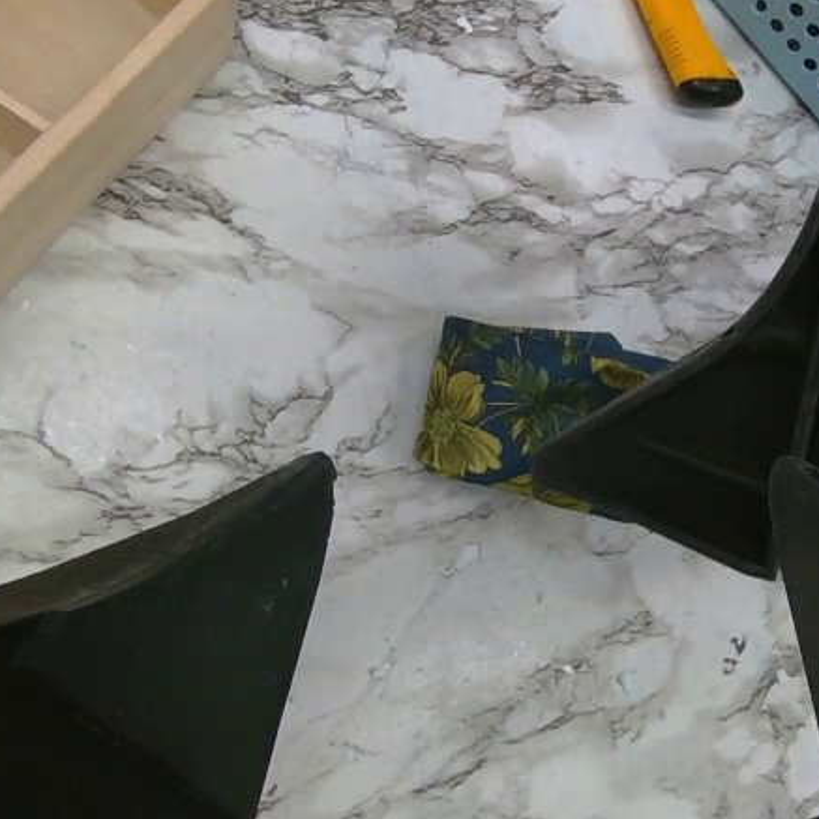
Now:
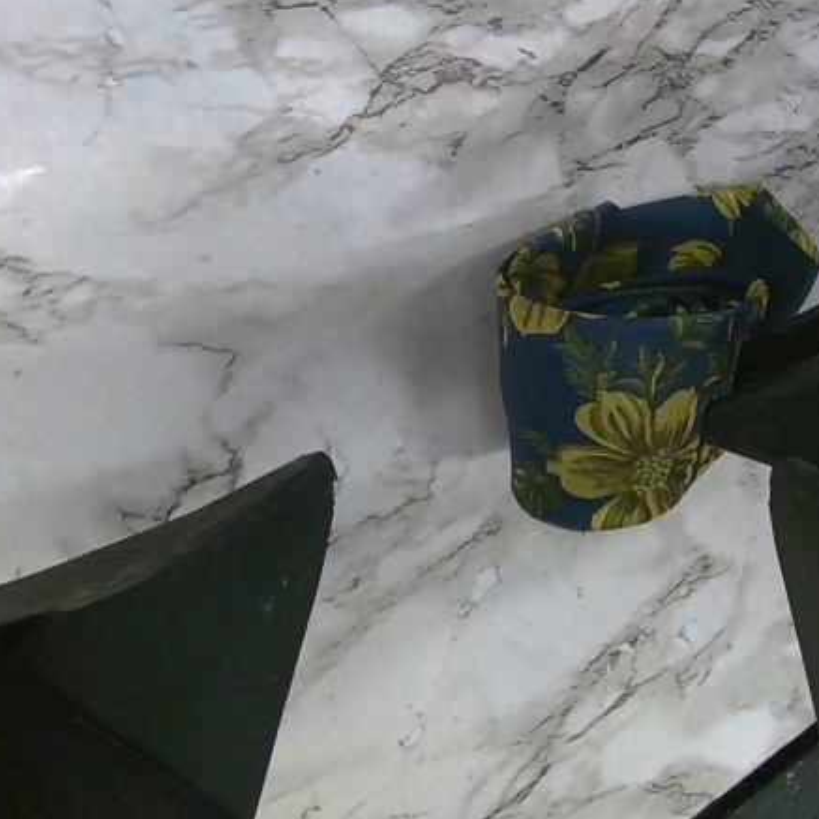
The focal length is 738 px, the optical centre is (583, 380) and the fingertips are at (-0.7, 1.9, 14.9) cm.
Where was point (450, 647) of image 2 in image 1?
[431, 599]
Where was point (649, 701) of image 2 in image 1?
[583, 736]
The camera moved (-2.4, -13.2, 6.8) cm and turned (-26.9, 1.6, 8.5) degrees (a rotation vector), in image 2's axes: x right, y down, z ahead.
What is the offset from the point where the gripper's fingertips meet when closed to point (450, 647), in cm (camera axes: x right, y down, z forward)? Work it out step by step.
Match in image 1: (431, 599)
Lens distortion: small
Without the rotation = (431, 599) rotated by (26.9, -1.6, -8.5) degrees = (422, 268)
Parallax in y = 268 - 647 = -379 px
Pixels from centre = 268 - 380 = -112 px
Depth = (focal length * move down - pixels from centre * move ahead) / parallax = (738 * (-13.2) - (-112) * 6.8) / (-379) = (-9741.6 - (-761.6)) / (-379) = -8980 / (-379) = 23.7 cm
Right of the camera = (x - centre x) * depth / focal length = (450 - 583) * 23.7 / 738 = -4.3 cm
Down from the camera = (y - centre y) * depth / focal length = (647 - 380) * 23.7 / 738 = 8.6 cm
From the fingertips = (right, down, depth) - fingertips = (-4.3, 8.6, 23.7) - (-0.7, 1.9, 14.9) = (-3.6, 6.7, 8.8) cm
Between the fingers? no
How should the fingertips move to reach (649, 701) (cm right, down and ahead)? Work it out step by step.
Match in image 1: (583, 736)
Lens distortion: small
Without the rotation = (583, 736) rotated by (26.9, -1.6, -8.5) degrees = (586, 364)
Parallax in y = 364 - 701 = -337 px
Pixels from centre = 364 - 380 = -16 px
Depth = (focal length * move down - pixels from centre * move ahead) / parallax = (738 * (-13.2) - (-16) * 6.8) / (-337) = (-9741.6 - (-108.8)) / (-337) = -9632.8 / (-337) = 28.6 cm
Right of the camera ≈ 2.6 cm
Down from the camera ≈ 12.6 cm
From the fingertips = (right, down, depth) - fingertips = (2.6, 12.6, 28.6) - (-0.7, 1.9, 14.9) = (3.3, 10.7, 13.7) cm
Between the fingers? no
